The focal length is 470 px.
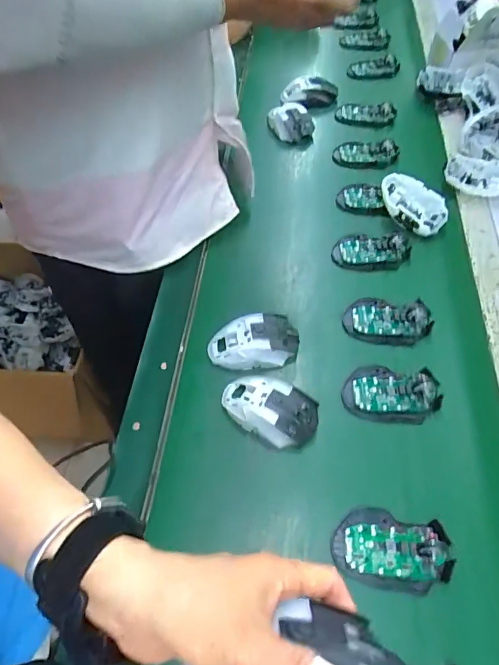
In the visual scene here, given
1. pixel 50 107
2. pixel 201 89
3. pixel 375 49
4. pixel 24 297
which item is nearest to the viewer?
pixel 50 107

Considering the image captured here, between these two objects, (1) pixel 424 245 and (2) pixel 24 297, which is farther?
(2) pixel 24 297

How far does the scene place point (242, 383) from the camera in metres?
0.571

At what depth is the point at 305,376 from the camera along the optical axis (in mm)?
593

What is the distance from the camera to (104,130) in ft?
1.640

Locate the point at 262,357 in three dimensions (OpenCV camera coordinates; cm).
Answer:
(1.6, 3.1, 58.7)

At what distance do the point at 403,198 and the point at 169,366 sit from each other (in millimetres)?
458

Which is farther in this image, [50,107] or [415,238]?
[415,238]

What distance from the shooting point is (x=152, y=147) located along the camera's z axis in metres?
0.548

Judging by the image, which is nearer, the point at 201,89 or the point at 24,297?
the point at 201,89

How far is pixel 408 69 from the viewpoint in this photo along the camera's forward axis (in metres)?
1.023

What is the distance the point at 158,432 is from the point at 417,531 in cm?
30.2

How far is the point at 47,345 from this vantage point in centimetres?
121.4

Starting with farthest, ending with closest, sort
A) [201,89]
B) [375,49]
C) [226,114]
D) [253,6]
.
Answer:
[375,49] → [226,114] → [201,89] → [253,6]

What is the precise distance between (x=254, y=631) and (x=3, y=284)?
133.0cm

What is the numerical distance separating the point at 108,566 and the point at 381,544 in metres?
0.332

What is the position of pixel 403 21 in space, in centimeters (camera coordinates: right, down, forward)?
(38.6, -78.0, 117.9)

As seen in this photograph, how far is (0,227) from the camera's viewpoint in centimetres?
153.0

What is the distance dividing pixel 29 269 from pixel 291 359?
0.959 m

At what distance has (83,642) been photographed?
0.246 metres

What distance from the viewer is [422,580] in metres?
0.462

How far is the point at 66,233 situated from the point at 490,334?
0.588 m

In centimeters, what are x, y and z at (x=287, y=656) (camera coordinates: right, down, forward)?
(1.7, 14.4, 21.0)
